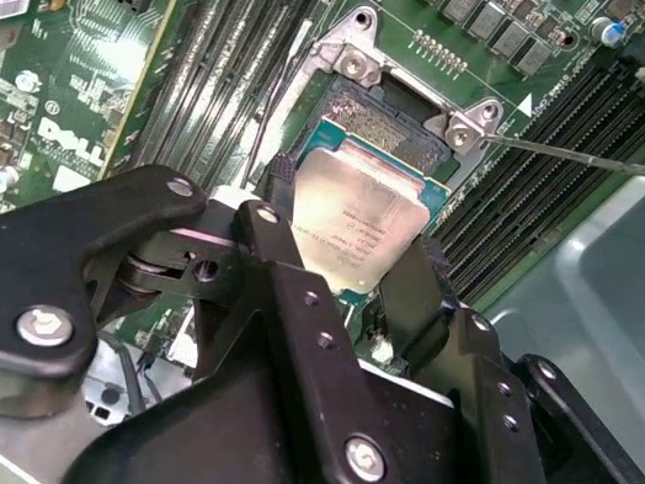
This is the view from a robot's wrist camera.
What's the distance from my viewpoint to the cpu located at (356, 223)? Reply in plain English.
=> Somewhere near 14.9 cm.
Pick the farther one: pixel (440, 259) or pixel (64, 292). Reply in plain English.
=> The more distant is pixel (440, 259).
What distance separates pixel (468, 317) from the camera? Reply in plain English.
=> Close to 12.3 cm.
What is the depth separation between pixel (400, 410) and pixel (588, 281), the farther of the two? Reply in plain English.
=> My estimate is 10.6 cm.
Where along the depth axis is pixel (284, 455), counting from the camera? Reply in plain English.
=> I'd say 6.4 cm.
